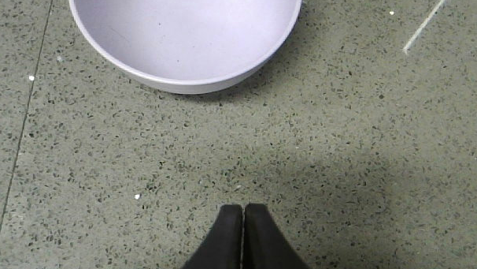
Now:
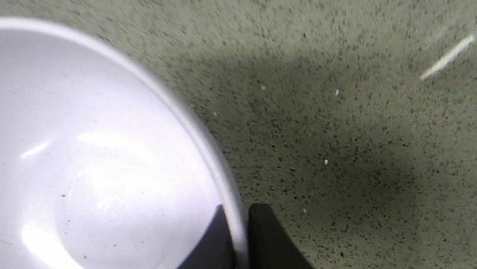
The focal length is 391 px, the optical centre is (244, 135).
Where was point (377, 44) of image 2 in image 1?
out of view
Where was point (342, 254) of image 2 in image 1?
[351, 73]
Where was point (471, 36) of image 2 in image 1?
out of view
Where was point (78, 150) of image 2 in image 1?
out of view
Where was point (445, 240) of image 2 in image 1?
[445, 66]
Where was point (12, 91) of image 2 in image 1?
out of view
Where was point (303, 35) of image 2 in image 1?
out of view
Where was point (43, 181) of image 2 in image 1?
out of view
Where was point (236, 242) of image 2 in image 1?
on the gripper
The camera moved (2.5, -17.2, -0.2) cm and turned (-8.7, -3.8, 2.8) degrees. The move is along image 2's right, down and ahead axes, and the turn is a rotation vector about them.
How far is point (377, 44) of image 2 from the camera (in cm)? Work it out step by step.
Same point in image 1: out of view, so can't triangulate
Depth: about 29.5 cm
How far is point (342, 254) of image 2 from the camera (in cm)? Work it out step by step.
Same point in image 1: (351, 73)
Lens distortion: small
Without the rotation = (351, 73) rotated by (8.7, 3.8, -2.8) degrees = (379, 2)
Shift in y = 2 - 254 = -252 px
Pixels from centre = 2 - 135 = -133 px
Depth = (focal length * move down - pixels from centre * move ahead) / shift = (391 * (-17.2) - (-133) * (-0.2)) / (-252) = (-6725.2 - 26.6) / (-252) = -6751.8 / (-252) = 26.8 cm
